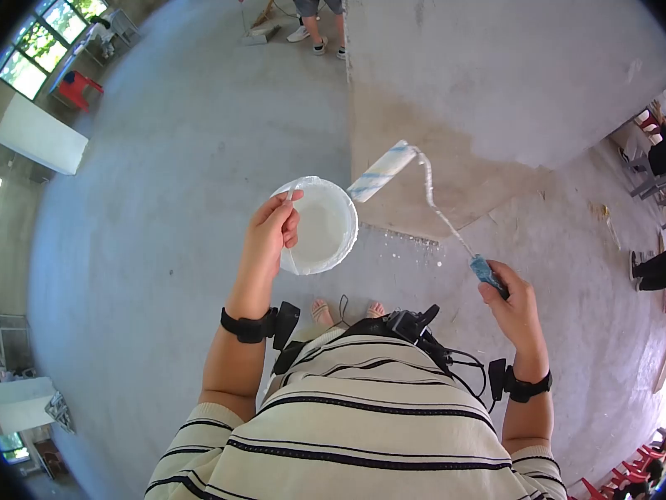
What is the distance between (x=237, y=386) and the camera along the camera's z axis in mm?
322

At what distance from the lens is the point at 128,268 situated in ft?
3.967

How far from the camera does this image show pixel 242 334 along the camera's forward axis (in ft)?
1.026

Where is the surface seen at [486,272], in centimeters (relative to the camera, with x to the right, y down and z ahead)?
(20.5, 3.0, 29.9)

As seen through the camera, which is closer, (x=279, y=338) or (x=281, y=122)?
(x=279, y=338)

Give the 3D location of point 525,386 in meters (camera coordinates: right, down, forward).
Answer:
(0.273, 0.193, 0.248)

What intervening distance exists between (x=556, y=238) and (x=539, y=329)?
5.507 ft

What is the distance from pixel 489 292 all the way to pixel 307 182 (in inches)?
14.38

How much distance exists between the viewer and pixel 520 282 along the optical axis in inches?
10.46

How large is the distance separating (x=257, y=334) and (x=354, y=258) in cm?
110.7

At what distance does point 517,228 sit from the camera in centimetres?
134.7

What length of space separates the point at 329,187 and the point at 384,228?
0.942m

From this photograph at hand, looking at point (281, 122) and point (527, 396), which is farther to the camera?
point (281, 122)

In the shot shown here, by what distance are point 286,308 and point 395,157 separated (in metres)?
0.253

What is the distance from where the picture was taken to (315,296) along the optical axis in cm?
139.3

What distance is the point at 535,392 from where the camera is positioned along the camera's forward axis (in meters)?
0.236

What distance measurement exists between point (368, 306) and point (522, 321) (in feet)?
3.677

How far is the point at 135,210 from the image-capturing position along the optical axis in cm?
125.0

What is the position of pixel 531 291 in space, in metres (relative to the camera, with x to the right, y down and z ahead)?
(0.261, 0.054, 0.259)

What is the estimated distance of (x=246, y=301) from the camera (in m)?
0.307

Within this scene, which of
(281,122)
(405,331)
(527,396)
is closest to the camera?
(527,396)

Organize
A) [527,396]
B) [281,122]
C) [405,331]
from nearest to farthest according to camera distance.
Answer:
[527,396], [405,331], [281,122]

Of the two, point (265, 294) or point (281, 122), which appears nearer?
point (265, 294)
